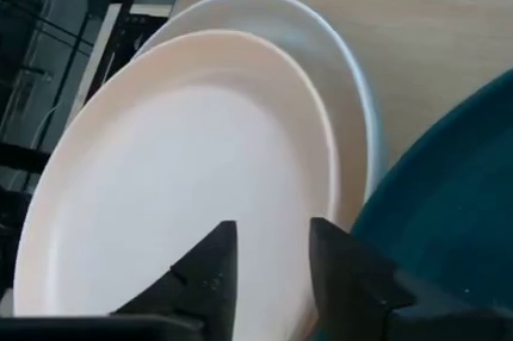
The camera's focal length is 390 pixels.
[request] I need to know whether the dark teal plate located at (493, 181) is less than 5 in from the hand's fingertips.
a: No
b: Yes
[reply] b
